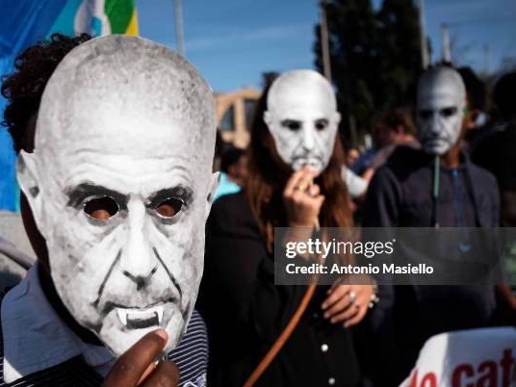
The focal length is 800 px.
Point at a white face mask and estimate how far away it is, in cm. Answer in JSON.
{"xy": [127, 180], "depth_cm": 70.8}
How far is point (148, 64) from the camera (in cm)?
71.7
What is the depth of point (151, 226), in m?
0.722
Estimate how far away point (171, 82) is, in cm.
72.2
